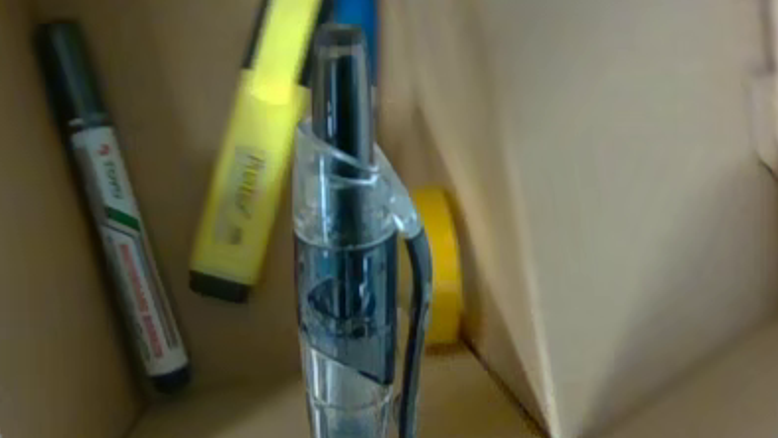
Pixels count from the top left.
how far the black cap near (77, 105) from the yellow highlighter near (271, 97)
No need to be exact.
~7 cm
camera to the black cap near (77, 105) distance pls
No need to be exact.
23 cm from the camera.
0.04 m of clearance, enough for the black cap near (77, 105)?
yes
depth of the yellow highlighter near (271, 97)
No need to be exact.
Approximately 23 cm.
